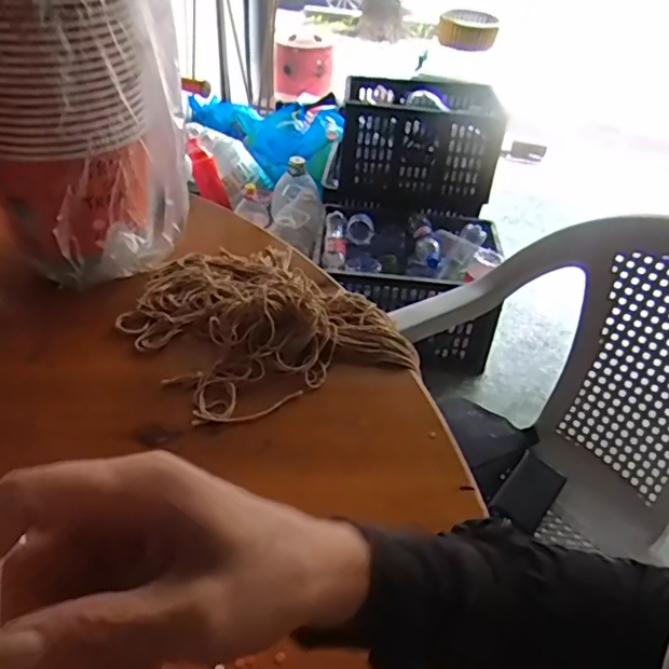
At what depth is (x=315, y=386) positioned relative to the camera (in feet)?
1.689

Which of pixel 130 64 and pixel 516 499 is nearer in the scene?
pixel 130 64

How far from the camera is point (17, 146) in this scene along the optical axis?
50.0cm

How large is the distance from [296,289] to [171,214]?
0.150 m

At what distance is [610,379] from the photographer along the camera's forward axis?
0.888 meters

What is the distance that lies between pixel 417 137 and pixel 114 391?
1339 millimetres

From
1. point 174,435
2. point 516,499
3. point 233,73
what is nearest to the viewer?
point 174,435

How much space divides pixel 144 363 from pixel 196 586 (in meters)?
0.362

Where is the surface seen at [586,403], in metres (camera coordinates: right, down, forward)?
(0.381, 0.104, 0.924)

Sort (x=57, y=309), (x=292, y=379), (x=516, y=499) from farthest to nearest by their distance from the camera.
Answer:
(x=516, y=499), (x=57, y=309), (x=292, y=379)

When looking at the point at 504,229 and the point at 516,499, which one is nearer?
the point at 516,499

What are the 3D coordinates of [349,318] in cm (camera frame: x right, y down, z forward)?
(1.4, -1.5, 57.8)

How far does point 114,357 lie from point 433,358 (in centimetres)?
120.4

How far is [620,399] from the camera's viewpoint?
2.915 feet

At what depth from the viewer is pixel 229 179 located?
2030 millimetres

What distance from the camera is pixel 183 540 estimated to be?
0.193m

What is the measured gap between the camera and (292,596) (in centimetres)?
19.9

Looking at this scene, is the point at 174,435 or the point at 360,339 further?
the point at 360,339

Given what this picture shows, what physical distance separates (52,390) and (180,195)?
0.709 ft

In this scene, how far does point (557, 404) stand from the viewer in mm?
946

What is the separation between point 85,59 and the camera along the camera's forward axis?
477mm

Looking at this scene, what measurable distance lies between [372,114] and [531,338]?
0.780 meters

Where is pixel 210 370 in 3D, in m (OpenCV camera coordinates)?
(-0.104, 0.030, 0.515)
